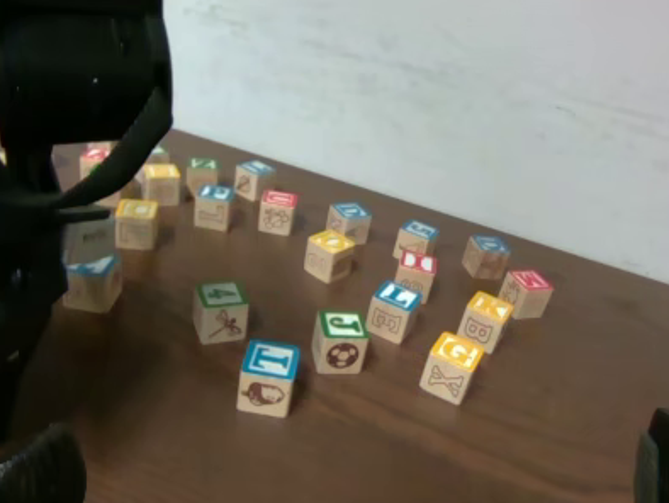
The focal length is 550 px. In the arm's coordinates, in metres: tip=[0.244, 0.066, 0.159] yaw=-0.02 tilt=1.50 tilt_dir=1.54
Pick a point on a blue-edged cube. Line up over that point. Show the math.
Blue-edged cube: pixel (269, 366)
Going straight down, the gripper lands: below the picture
Offset right in the picture ≈ -0.028 m
Offset up in the picture ≈ 0.183 m
Picture right, in the arm's axes = (cos(yaw), sin(yaw)) = (cos(-0.02), sin(-0.02)) = (1.000, -0.020)
Picture up, in the arm's axes = (-sin(yaw), cos(yaw)) = (0.020, 1.000)
Move = offset right × picture right + offset up × picture up = -0.028 × (1.000, -0.020) + 0.183 × (0.020, 1.000) = (-0.024, 0.184) m
Goal = tip + move = (0.244, 0.066) + (-0.024, 0.184) = (0.220, 0.250) m
Length of the move = √((-0.024)² + 0.184²) = 0.186 m
Lined up before moving (within 0.02 m)? 0.186 ≥ 0.02, so no
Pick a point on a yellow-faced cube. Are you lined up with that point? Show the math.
Yellow-faced cube: pixel (454, 357)
Going straight down, the gripper lands: below the picture
Offset right in the picture ≈ 0.088 m
Offset up in the picture ≈ 0.221 m
Picture right, in the arm's axes = (cos(yaw), sin(yaw)) = (cos(-0.02), sin(-0.02)) = (1.000, -0.020)
Picture up, in the arm's axes = (-sin(yaw), cos(yaw)) = (0.020, 1.000)
Move = offset right × picture right + offset up × picture up = 0.088 × (1.000, -0.020) + 0.221 × (0.020, 1.000) = (0.092, 0.219) m
Goal = tip + move = (0.244, 0.066) + (0.092, 0.219) = (0.336, 0.285) m
Length of the move = √(0.092² + 0.219²) = 0.238 m
Lined up (within 0.02 m)? 0.238 ≥ 0.02, so no
